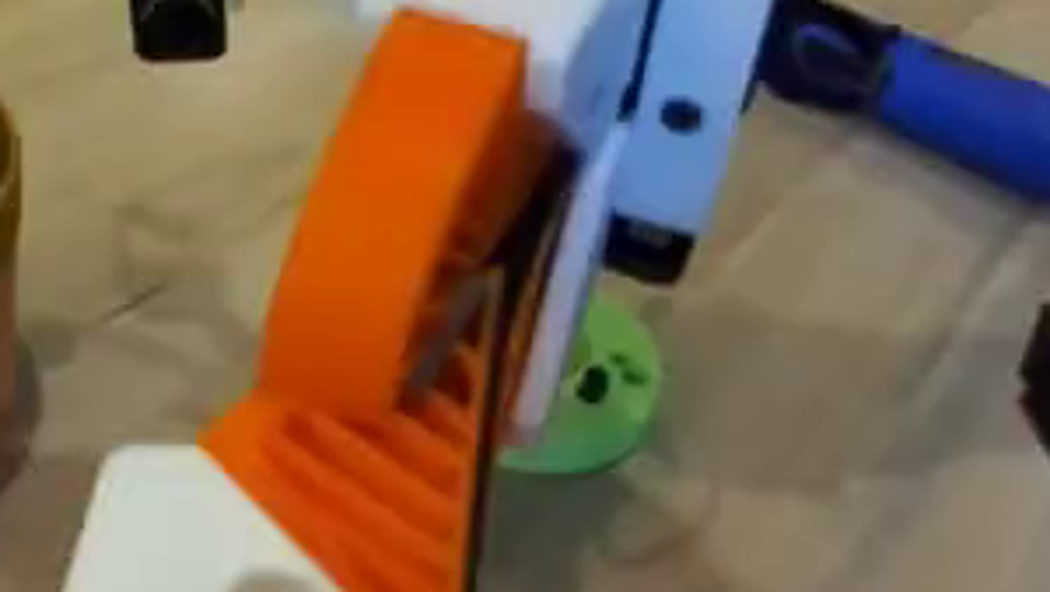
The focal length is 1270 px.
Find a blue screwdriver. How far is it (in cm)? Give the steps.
Location: (964, 110)
Endpoints: (940, 151), (977, 60)
Size in pixels = sqrt((977 - 940)**2 + (151 - 60)**2) = 98 px
Physical size ~ 4.4 cm
Distance from the camera = focal length * physical size / size in pixels = 1270 * 4.4 / 98 = 57.0 cm
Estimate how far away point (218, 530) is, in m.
0.113
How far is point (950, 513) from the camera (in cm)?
41.4
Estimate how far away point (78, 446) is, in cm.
38.1
